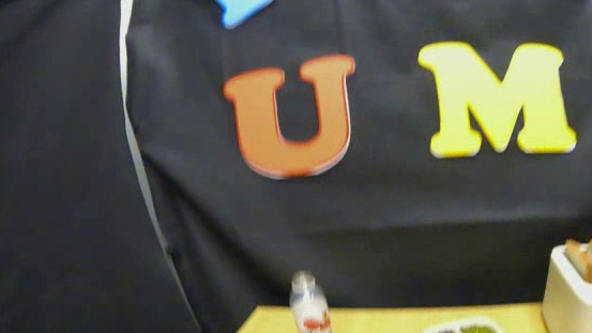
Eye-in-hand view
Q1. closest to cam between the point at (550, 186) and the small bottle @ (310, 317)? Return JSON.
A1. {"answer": "small bottle @ (310, 317)"}

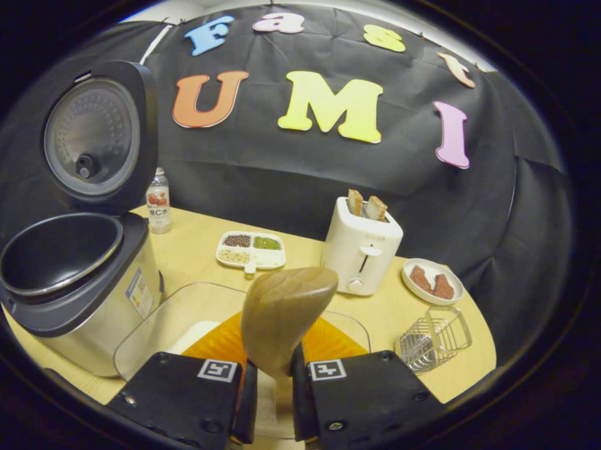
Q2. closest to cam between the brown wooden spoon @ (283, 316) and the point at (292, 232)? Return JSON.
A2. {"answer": "brown wooden spoon @ (283, 316)"}

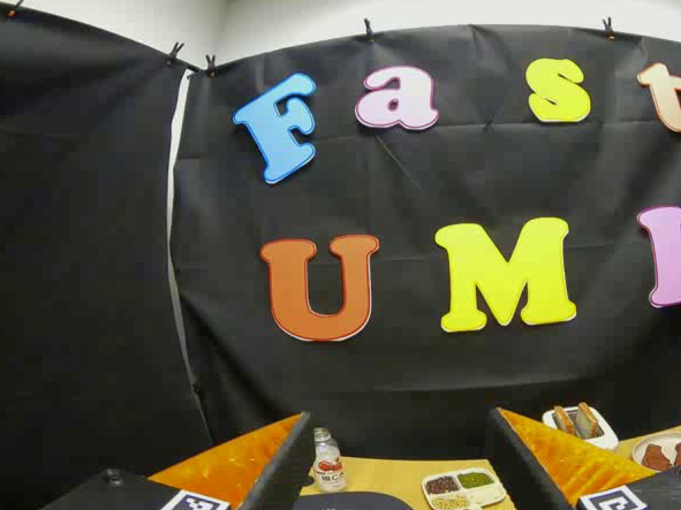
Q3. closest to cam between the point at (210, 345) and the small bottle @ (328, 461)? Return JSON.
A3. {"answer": "small bottle @ (328, 461)"}

